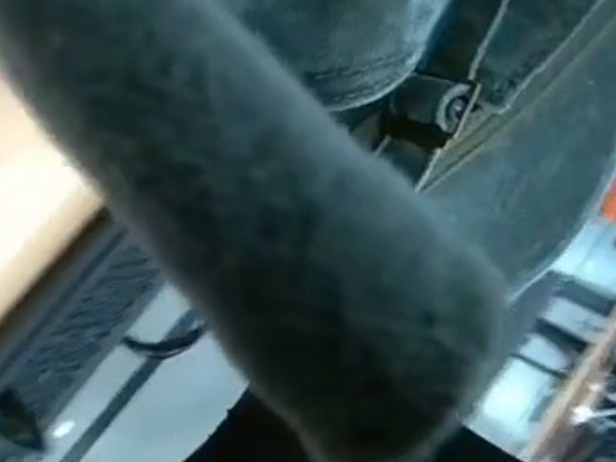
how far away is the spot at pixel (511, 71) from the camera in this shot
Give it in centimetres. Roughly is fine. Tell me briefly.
Measured from the camera, the spot at pixel (511, 71) is 16 cm away.
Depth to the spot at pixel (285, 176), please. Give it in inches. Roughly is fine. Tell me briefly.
The distance from the camera to the spot at pixel (285, 176) is 3 in.
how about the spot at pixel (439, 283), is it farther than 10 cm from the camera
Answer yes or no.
No.
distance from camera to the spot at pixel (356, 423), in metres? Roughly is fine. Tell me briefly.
The spot at pixel (356, 423) is at a depth of 0.07 m.
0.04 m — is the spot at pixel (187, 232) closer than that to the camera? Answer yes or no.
No.
